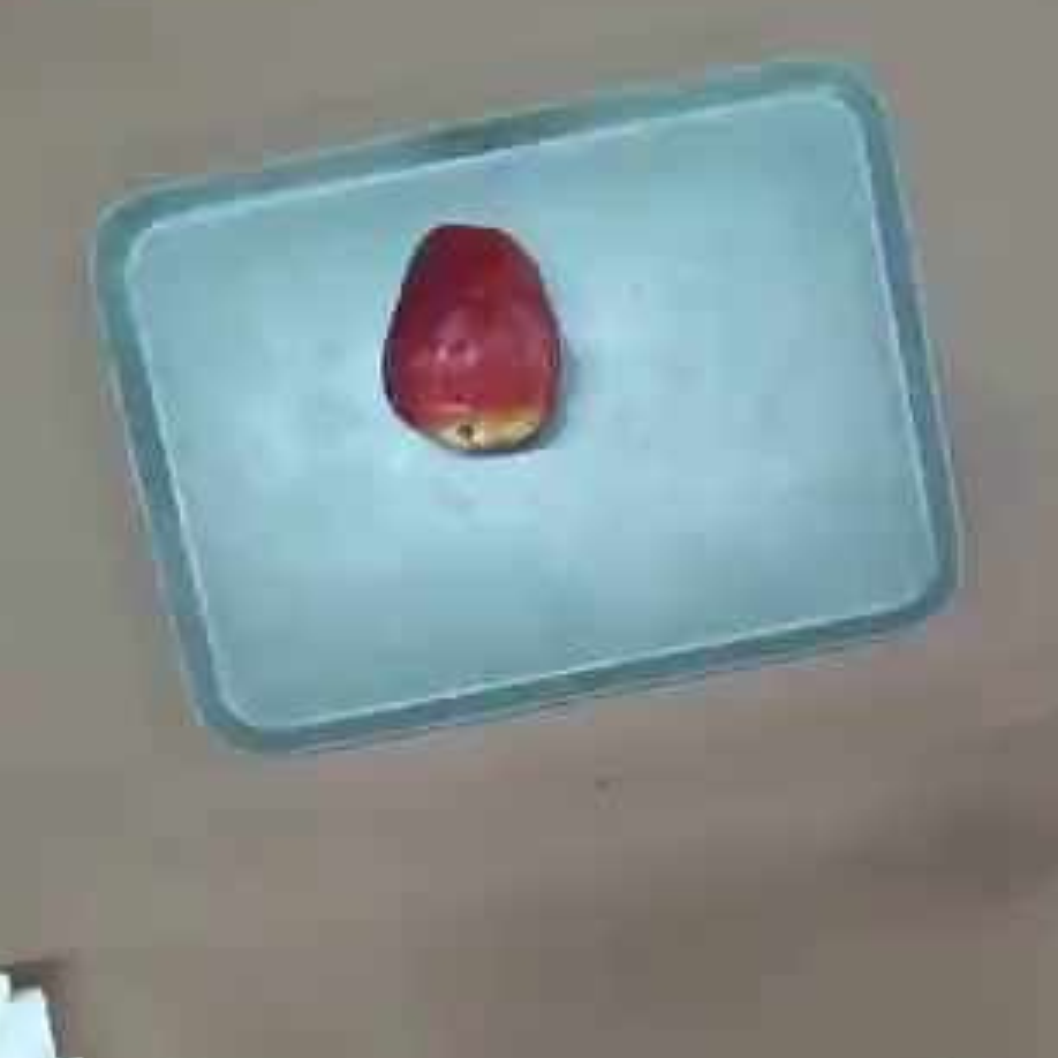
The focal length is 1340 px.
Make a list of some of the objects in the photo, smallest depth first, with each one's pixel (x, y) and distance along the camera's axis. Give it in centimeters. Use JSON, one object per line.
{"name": "red apple", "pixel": [471, 347], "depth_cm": 51.2}
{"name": "blue-gray tray", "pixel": [745, 461], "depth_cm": 59.7}

